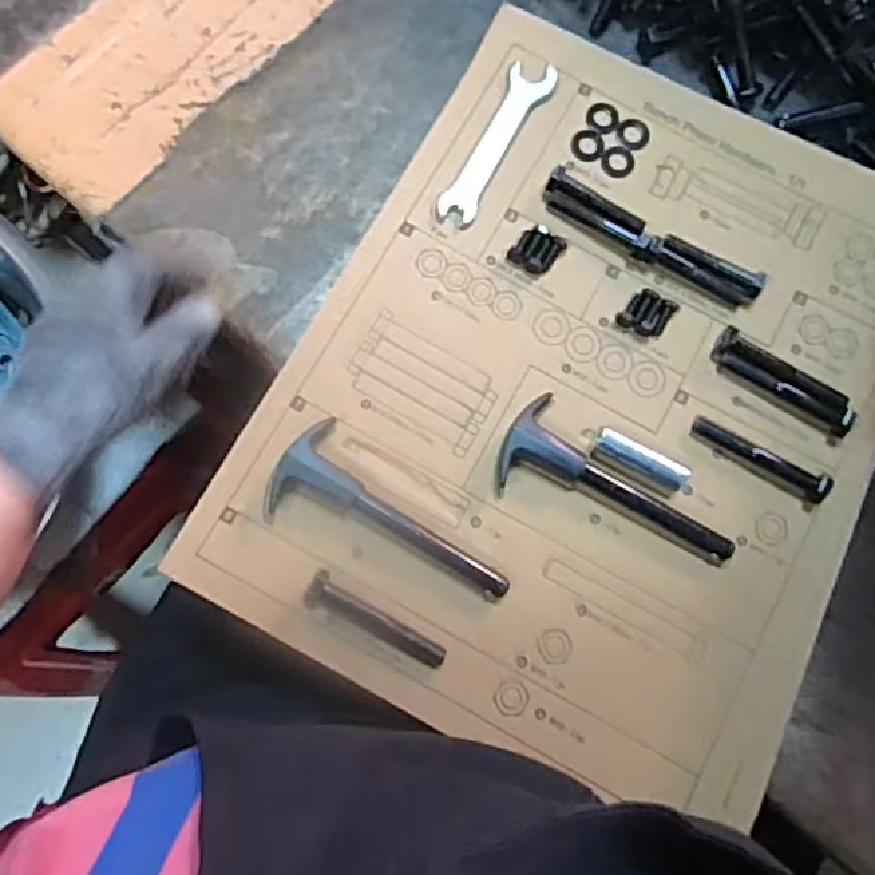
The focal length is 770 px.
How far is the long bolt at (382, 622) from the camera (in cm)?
38.7
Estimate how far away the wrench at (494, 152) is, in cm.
44.3
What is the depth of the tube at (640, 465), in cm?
40.4
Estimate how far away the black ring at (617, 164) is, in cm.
44.9
